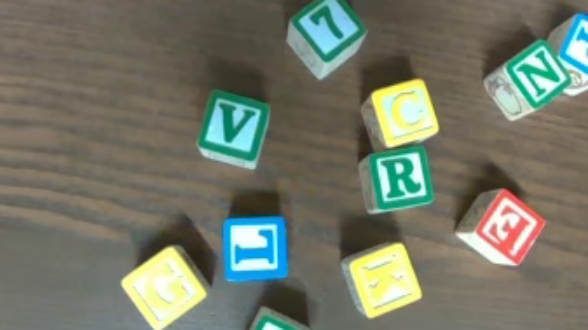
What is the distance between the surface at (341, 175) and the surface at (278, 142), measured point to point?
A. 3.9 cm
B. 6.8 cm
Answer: A
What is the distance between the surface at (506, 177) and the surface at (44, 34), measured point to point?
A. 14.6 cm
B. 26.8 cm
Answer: B
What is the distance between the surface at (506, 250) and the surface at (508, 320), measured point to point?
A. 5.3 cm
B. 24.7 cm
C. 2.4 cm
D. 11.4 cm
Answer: A
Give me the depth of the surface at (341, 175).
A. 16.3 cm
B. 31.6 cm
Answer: B
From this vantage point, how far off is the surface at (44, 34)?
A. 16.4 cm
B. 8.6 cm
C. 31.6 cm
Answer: C
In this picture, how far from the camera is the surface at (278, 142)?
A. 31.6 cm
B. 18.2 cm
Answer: A
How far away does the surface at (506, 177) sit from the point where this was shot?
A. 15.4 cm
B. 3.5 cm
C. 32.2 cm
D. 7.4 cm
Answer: C
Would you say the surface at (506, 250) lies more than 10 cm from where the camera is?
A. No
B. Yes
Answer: B
